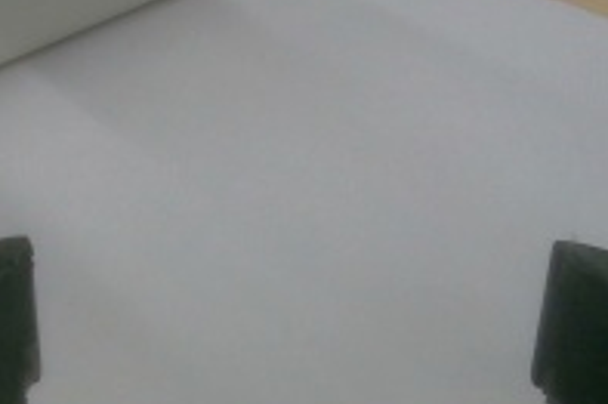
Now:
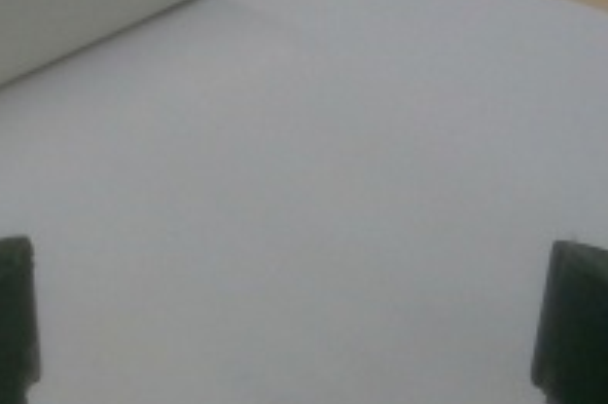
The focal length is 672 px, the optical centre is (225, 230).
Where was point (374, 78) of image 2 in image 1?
[372, 75]
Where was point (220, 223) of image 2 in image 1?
[216, 215]
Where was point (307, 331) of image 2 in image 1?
[300, 326]
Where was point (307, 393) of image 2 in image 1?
[299, 387]
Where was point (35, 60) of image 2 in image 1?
[30, 43]
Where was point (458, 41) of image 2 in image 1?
[455, 40]
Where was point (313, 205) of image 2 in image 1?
[308, 200]
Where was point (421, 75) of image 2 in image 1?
[418, 73]
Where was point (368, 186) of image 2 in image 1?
[364, 183]
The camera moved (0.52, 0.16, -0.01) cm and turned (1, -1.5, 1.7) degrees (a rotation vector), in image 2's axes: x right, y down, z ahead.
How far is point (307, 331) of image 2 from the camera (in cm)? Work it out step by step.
Same point in image 1: (300, 326)
Lens distortion: small
Corrected for the turn = (300, 326) rotated by (-1, 1.5, -1.7) degrees = (321, 336)
Disparity in x = 321 - 307 = 14 px
Pixels from centre = 321 - 225 = 96 px
Depth = (focal length · move right - pixels from centre · move ahead) / disparity = (672 · 0.52 - 96 · (-0.01)) / 14 = (349.44 - (-0.96)) / 14 = 350.4 / 14 = 25.0 cm
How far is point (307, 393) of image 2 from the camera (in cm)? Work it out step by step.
Same point in image 1: (299, 387)
Lens distortion: small
Corrected for the turn = (299, 387) rotated by (-1, 1.5, -1.7) degrees = (322, 397)
Disparity in x = 322 - 307 = 15 px
Pixels from centre = 322 - 225 = 97 px
Depth = (focal length · move right - pixels from centre · move ahead) / disparity = (672 · 0.52 - 97 · (-0.01)) / 15 = (349.44 - (-0.97)) / 15 = 350.41 / 15 = 23.4 cm
